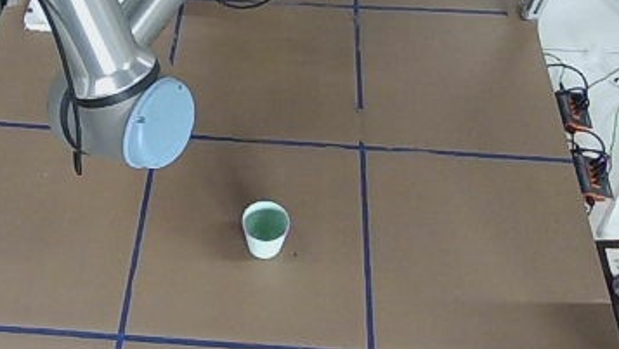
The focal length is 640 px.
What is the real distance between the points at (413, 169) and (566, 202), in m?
0.275
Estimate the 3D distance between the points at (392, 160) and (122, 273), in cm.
54.4
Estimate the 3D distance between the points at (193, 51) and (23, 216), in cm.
49.9
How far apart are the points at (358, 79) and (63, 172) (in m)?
0.626
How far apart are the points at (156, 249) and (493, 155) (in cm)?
66.2
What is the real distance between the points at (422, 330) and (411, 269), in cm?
10.7
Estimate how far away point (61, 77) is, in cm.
89.1
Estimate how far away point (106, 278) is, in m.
1.082
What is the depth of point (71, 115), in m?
0.832
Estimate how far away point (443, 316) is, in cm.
104.5
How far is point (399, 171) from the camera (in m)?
1.206
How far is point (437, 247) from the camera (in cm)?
111.5
